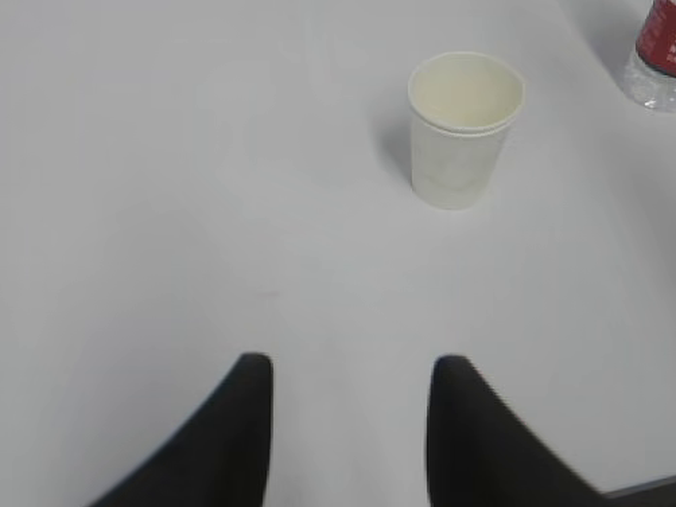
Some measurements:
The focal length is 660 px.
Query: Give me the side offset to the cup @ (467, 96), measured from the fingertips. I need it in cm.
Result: 7.8 centimeters to the right
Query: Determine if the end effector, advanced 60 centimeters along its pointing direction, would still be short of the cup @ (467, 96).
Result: no
